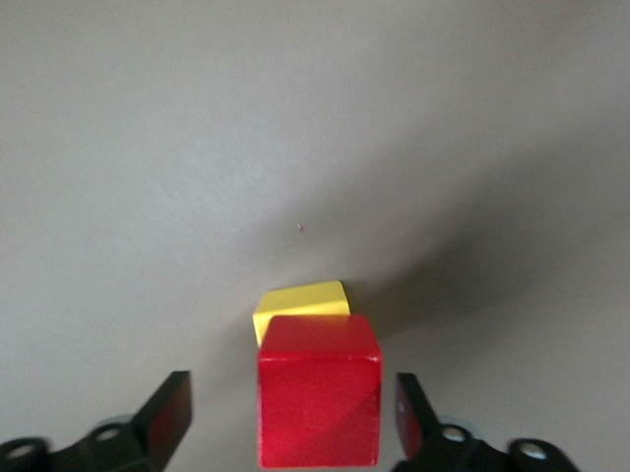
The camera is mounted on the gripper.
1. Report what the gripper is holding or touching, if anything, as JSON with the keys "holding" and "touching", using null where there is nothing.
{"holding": null, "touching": null}
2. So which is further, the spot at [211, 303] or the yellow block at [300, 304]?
the spot at [211, 303]
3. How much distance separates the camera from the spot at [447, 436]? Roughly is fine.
106 millimeters
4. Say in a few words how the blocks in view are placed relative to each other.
red block next to yellow block
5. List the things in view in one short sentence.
A red block, a yellow block and two black gripper fingers are in view on a plain grey surface.
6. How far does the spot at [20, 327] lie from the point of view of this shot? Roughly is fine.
242 millimeters
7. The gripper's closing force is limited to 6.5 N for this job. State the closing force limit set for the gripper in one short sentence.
The gripper's closing force is limited to 6.5 N.
